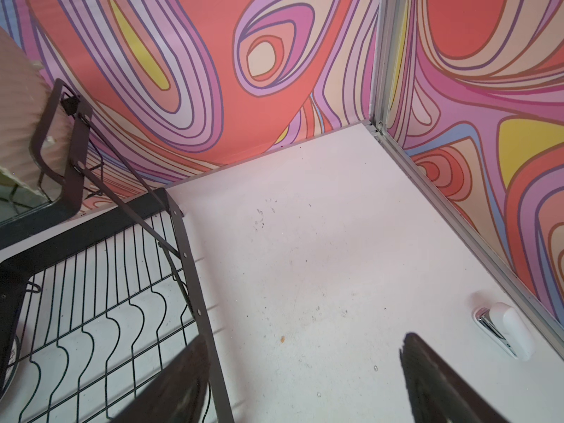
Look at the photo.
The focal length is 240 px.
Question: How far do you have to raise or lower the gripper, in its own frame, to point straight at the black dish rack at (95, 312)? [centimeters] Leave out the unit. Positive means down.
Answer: 20.9

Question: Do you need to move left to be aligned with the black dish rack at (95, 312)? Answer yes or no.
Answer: yes

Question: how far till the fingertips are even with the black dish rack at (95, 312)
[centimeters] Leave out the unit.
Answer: 20.4

